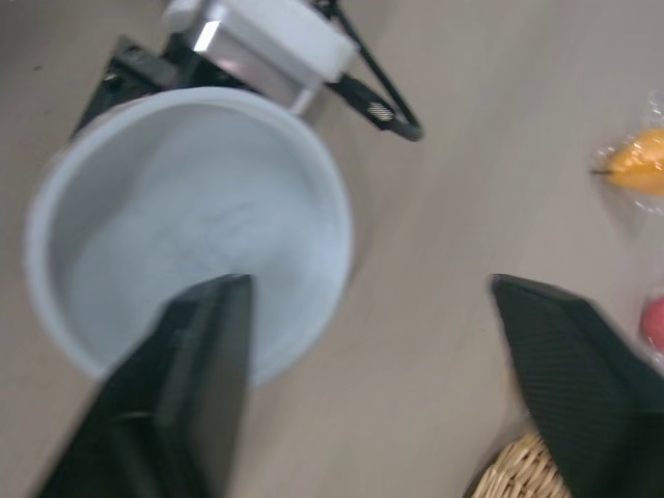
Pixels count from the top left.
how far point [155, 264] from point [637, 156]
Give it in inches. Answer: 20.3 inches
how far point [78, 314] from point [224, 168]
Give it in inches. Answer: 1.9 inches
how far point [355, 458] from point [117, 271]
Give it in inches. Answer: 10.0 inches
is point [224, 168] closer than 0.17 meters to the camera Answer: Yes
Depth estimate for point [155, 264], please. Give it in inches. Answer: 4.0 inches
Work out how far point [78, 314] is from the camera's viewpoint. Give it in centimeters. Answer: 8.8 centimeters
